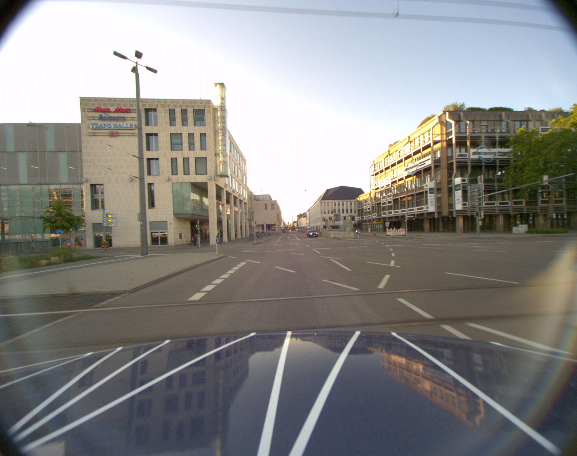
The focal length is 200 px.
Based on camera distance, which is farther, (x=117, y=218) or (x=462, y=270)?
(x=117, y=218)

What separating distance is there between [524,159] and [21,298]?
4562cm

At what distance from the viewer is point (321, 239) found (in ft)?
92.8

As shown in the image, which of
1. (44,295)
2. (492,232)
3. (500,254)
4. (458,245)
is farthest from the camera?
(492,232)

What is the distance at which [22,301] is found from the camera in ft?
16.3

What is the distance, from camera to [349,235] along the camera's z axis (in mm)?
33198

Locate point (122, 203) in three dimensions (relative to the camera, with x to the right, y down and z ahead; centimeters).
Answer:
(-2336, -377, 2839)

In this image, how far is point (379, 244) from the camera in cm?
1851

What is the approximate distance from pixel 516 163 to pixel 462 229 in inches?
453

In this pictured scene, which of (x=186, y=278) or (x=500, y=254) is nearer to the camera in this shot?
(x=186, y=278)

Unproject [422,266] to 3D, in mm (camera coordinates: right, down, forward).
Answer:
(5359, 1451, 8181)

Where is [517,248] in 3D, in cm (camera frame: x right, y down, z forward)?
(1419, 114, 1265)

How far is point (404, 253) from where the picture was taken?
40.0 feet

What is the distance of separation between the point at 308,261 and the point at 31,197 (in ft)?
134

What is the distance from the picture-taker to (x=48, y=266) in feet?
39.7

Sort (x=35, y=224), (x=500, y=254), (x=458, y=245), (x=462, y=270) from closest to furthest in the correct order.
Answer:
(x=462, y=270)
(x=500, y=254)
(x=458, y=245)
(x=35, y=224)

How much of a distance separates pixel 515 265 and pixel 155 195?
35296 millimetres

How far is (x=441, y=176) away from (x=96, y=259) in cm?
4669

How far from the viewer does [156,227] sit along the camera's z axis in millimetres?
28918

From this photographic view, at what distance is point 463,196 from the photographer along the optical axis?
39.5 meters

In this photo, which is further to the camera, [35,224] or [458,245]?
[35,224]

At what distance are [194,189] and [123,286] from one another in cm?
2731

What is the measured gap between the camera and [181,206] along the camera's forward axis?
95.5 ft
